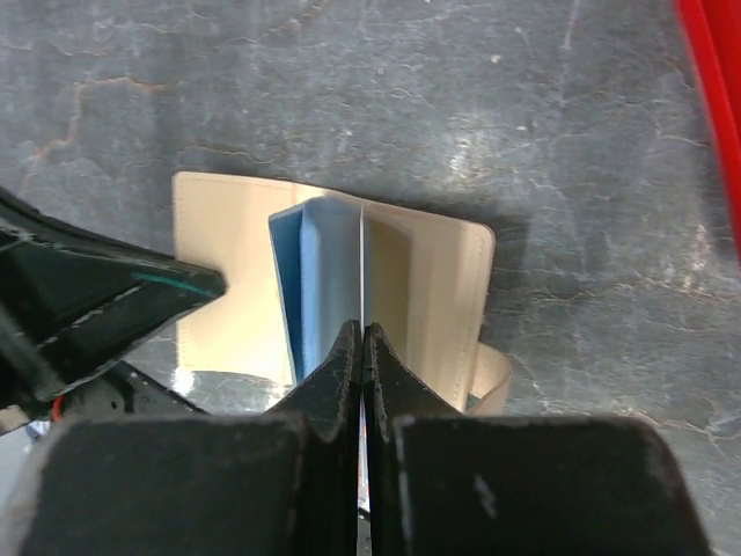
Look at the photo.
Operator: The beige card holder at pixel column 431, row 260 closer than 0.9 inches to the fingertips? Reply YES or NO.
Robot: NO
